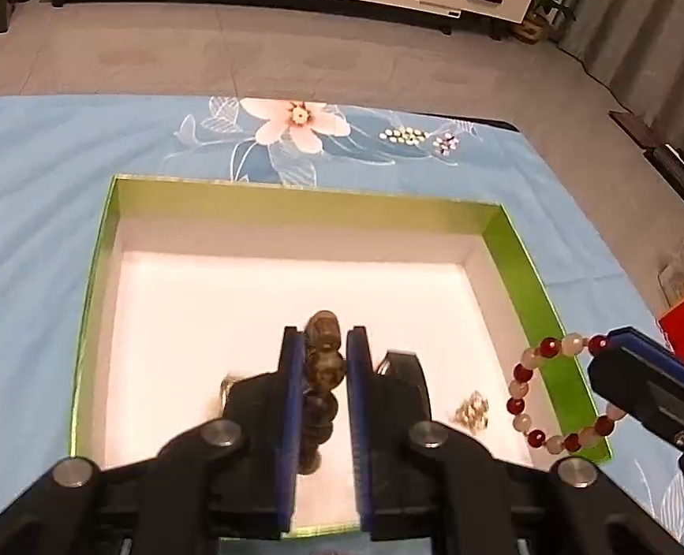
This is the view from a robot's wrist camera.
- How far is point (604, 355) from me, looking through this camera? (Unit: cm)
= 13.2
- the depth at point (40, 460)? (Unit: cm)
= 21.7
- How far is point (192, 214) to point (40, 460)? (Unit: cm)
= 18.1
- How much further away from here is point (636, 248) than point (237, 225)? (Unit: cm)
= 98.7
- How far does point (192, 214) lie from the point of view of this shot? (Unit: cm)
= 29.8
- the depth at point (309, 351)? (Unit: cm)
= 12.3
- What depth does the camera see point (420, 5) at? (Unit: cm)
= 176.7
